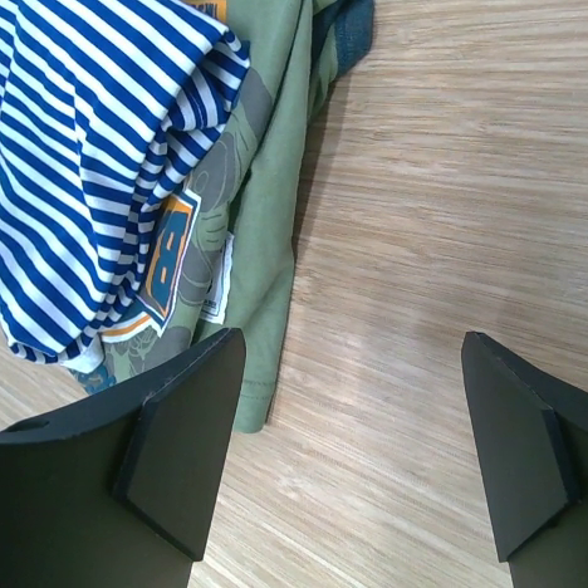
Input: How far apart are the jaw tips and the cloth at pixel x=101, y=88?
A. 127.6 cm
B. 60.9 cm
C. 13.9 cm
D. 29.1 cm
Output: C
